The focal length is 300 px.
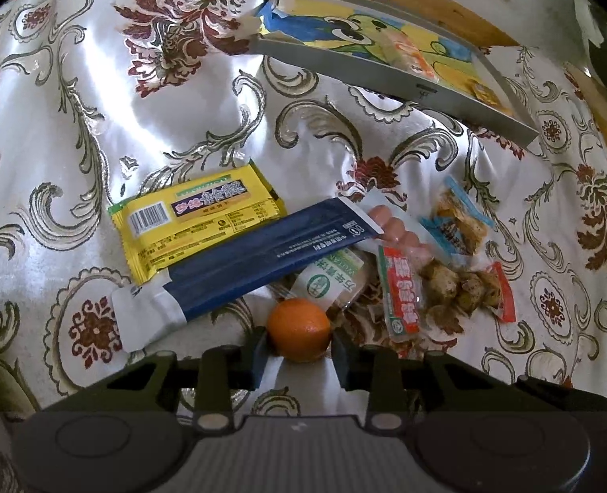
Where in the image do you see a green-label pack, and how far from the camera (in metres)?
(330, 281), 0.174 metres

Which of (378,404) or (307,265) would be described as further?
(307,265)

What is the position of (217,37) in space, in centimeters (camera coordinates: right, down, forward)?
(-8.0, -20.0, 22.1)

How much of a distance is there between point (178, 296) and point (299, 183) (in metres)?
0.124

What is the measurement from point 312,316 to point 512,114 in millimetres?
398

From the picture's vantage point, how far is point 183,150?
199 millimetres

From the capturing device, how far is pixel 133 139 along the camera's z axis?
0.170 meters

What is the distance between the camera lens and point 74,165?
0.153 metres

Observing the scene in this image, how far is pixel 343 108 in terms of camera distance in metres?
0.201

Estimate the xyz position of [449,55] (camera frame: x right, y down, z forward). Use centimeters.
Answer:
(24.2, -32.1, 37.0)

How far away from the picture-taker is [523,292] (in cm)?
22.6

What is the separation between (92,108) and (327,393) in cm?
23.6

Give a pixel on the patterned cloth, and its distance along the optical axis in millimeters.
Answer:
[139, 107], 181 millimeters

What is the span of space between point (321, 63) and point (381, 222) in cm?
15.2

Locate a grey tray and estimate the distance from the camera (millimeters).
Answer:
(377, 73), 234 millimeters

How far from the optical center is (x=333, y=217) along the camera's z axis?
0.195m

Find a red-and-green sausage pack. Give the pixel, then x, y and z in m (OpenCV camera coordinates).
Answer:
(401, 292), at (0.063, 0.029, 0.183)

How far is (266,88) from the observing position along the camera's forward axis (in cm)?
20.2

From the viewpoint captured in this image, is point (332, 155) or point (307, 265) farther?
point (332, 155)

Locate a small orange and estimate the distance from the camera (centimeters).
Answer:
(299, 329), 13.7 centimeters

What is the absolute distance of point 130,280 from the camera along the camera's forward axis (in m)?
0.154

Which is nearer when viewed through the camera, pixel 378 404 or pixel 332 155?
pixel 378 404

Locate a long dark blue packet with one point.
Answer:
(258, 258)
